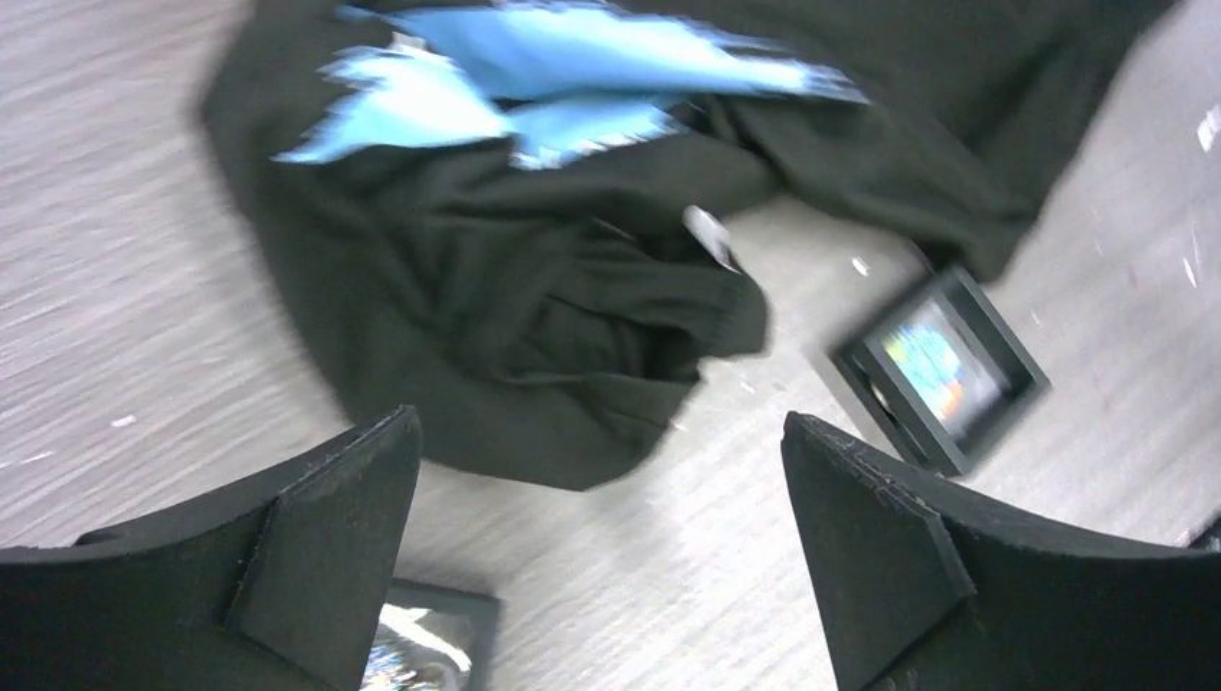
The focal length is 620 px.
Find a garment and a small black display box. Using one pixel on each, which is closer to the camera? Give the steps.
Garment: pixel (472, 150), depth ≈ 19.0 cm
Small black display box: pixel (948, 380), depth ≈ 27.9 cm
Comparison: 19.0 < 27.9
Closer: garment
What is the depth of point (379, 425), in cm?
12.9
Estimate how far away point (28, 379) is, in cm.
22.3
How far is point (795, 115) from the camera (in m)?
0.236
